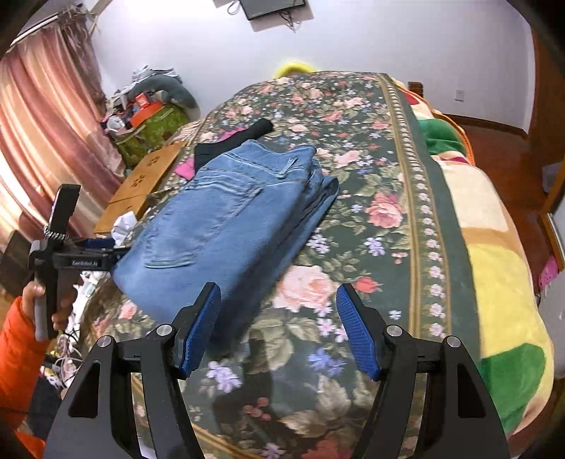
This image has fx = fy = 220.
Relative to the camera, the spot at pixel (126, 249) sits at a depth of 0.23 meters.
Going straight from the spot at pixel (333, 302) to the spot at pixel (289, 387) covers 0.08 meters.
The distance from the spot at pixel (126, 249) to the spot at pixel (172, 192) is 0.35 meters.
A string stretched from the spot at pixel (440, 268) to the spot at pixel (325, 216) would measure 0.16 meters.
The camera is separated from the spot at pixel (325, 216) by 0.27 meters.
